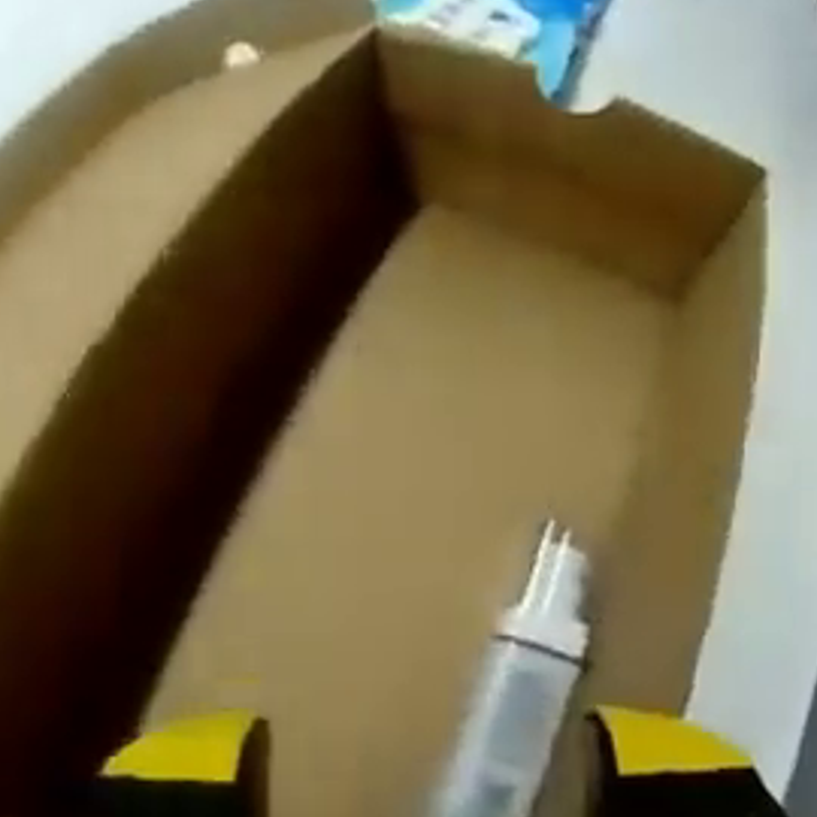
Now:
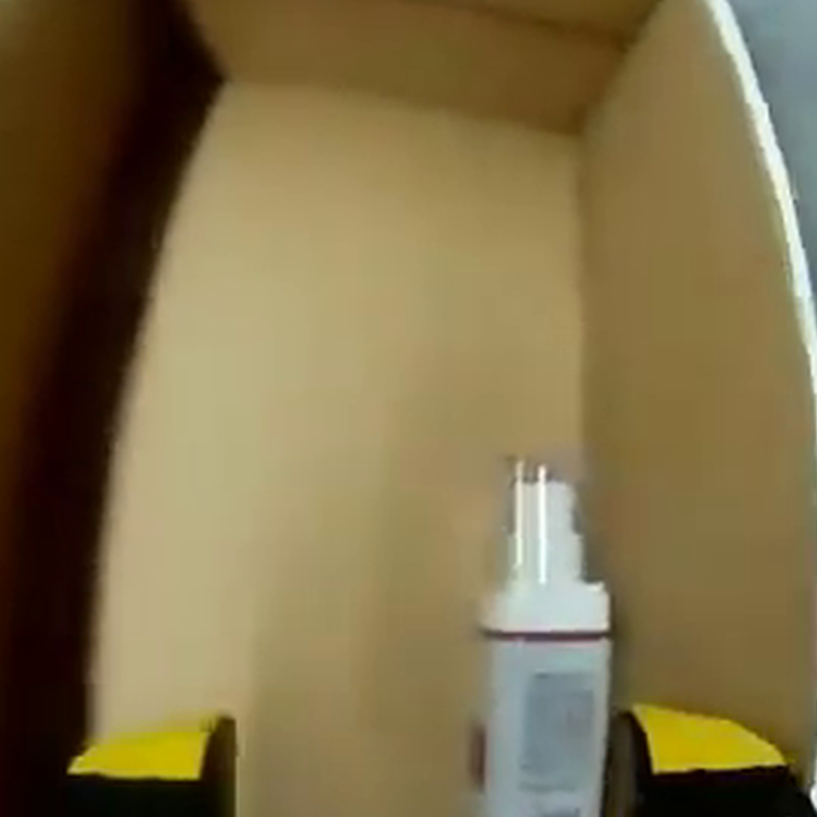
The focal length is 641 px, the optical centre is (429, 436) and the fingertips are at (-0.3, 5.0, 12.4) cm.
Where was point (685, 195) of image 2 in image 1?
[714, 363]
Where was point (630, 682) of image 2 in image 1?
[589, 697]
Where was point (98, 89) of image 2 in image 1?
[326, 196]
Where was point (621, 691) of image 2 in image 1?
[581, 702]
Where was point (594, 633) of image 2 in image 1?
[570, 658]
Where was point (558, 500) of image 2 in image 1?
[572, 560]
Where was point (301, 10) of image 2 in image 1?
[485, 166]
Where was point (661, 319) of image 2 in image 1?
[678, 445]
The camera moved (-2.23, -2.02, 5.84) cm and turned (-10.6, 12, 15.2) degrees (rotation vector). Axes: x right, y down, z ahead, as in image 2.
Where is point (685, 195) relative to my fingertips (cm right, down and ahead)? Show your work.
Same point in image 1: (714, 363)
Lens distortion: large, but it has little effect on this depth
Corrected for the turn = (714, 363) rotated by (10.6, -12, -15.2) degrees = (532, 194)
Disparity in x = 532 − 685 = -153 px
Pixels from centre = 532 − 429 = 103 px
Depth = (focal length × move right − pixels from centre × move ahead) / disparity = (641 × (-2.23) − 103 × 5.84) / (-153) = (-1429.43 − 601.52) / (-153) = -2030.95 / (-153) = 13.3 cm
Right of the camera ≈ 6.0 cm
Down from the camera ≈ -5.6 cm
From the fingertips = (right, down, depth) − fingertips = (6.0, -5.6, 13.3) − (-0.3, 5.0, 12.4) = (6.3, -10.6, 0.9) cm
Would closing now pinch that exact spot? no
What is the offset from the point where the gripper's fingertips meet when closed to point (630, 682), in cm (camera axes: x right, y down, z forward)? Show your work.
Same point in image 1: (589, 697)
Lens distortion: large, but it has little effect on this depth
Corrected for the turn = (589, 697) rotated by (10.6, -12, -15.2) degrees = (490, 532)
Disparity in y = 532 − 682 = -150 px
Pixels from centre = 532 − 436 = 96 px
Depth = (focal length × move down − pixels from centre × move ahead) / disparity = (641 × (-2.02) − 96 × 5.84) / (-150) = (-1294.82 − 560.64) / (-150) = -1855.46 / (-150) = 12.4 cm
Right of the camera ≈ 4.2 cm
Down from the camera ≈ 5.2 cm
From the fingertips = (right, down, depth) − fingertips = (4.2, 5.2, 12.4) − (-0.3, 5.0, 12.4) = (4.5, 0.2, 0.0) cm
Would closing now pinch that exact spot? maybe
